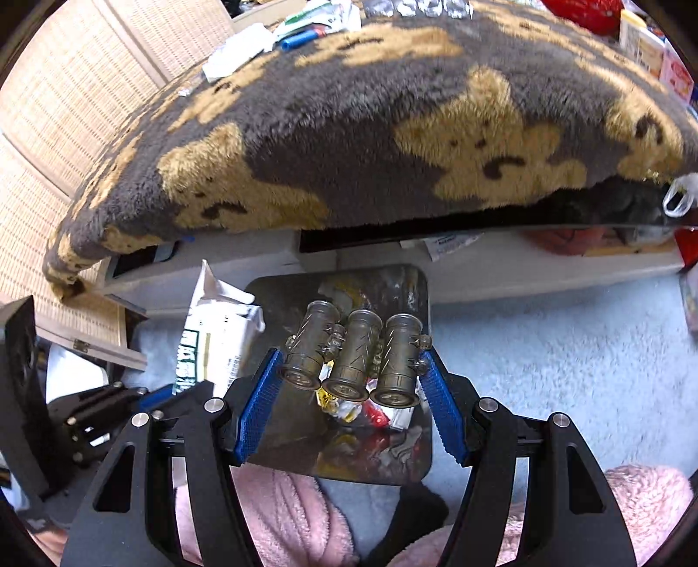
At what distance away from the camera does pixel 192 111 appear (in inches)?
6.79

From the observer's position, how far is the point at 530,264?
0.37 metres

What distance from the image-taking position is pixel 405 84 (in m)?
0.10

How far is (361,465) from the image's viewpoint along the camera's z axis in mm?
184

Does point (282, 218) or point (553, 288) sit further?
point (553, 288)

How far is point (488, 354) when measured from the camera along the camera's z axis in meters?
0.39

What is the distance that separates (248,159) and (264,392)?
125mm

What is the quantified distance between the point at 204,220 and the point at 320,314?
0.449 feet

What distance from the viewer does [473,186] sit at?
0.15 metres

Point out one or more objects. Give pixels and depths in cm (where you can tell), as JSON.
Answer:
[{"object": "light blue rug", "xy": [567, 357], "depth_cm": 34.2}, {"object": "packet", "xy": [214, 331], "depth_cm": 15.0}, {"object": "wicker panel", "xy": [65, 109]}]

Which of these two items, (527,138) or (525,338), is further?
(525,338)

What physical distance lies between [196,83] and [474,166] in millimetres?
354

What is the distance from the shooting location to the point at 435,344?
1.395ft

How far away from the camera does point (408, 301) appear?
0.23 m

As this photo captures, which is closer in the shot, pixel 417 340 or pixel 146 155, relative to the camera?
pixel 417 340

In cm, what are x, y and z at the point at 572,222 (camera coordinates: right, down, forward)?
(25.5, -7.3, 21.9)

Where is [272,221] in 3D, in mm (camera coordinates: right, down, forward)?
(-59, -51, 199)

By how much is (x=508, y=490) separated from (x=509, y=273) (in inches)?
16.70
